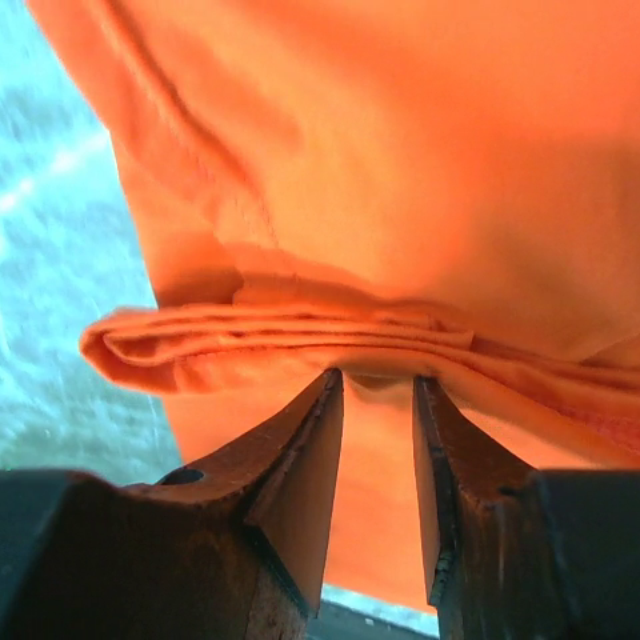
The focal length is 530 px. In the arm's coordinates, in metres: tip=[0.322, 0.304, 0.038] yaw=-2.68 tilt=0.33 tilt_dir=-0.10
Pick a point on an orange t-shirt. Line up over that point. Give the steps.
Orange t-shirt: at (291, 334)
Where the gripper would land: (380, 373)
Offset right in the picture ≈ -0.028 m
Offset up in the picture ≈ 0.006 m
Picture right, in the arm's axes = (cos(yaw), sin(yaw)) = (cos(-2.68), sin(-2.68)) = (-0.895, -0.445)
Picture up, in the arm's axes = (-sin(yaw), cos(yaw)) = (0.445, -0.895)
Move = offset right × picture right + offset up × picture up = -0.028 × (-0.895, -0.445) + 0.006 × (0.445, -0.895) = (0.028, 0.007) m
Goal = tip + move = (0.322, 0.304) + (0.028, 0.007) = (0.350, 0.311) m
Length of the move = √(0.028² + 0.007²) = 0.029 m
Lined up to begin with (within 0.02 m)? 0.029 ≥ 0.02, so no
